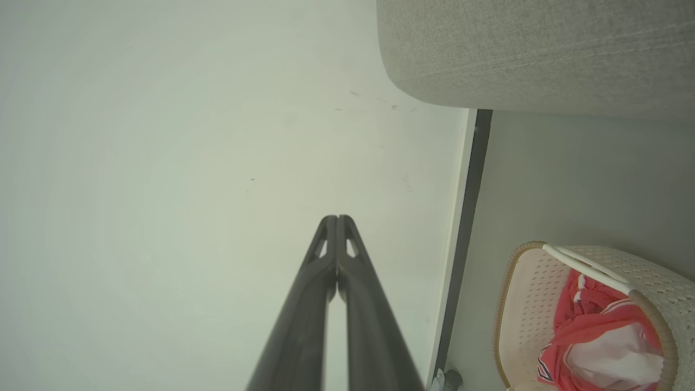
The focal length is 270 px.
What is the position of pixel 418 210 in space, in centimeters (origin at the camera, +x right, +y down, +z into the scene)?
(21.5, -0.4, 79.9)

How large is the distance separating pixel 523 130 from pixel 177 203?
0.86 meters

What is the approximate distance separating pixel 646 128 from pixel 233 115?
0.76 m

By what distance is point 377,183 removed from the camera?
2.424ft

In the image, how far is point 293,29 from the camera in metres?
0.57

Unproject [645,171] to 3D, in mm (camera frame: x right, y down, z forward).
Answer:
(463, -61, 391)

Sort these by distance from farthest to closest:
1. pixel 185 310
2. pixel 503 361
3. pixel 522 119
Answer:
pixel 185 310 → pixel 522 119 → pixel 503 361

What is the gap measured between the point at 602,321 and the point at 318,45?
0.70 m

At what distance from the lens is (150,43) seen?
53.0 centimetres

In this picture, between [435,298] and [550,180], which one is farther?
[435,298]

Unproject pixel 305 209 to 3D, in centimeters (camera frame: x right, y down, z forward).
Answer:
(-11.4, -0.5, 72.2)

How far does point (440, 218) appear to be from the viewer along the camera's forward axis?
827 mm

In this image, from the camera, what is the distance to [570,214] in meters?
0.53

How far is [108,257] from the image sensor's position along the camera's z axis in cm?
66.0

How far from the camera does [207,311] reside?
30.36 inches

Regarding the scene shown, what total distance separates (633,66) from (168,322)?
3.273 ft

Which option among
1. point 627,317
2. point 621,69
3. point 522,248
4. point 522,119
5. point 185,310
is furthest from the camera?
point 185,310

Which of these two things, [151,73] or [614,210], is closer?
[614,210]

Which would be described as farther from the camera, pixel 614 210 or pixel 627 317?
pixel 614 210

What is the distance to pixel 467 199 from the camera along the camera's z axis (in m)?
0.81

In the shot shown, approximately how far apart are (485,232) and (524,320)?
1.078 ft

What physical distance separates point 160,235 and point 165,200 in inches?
3.90

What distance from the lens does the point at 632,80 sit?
0.13 m
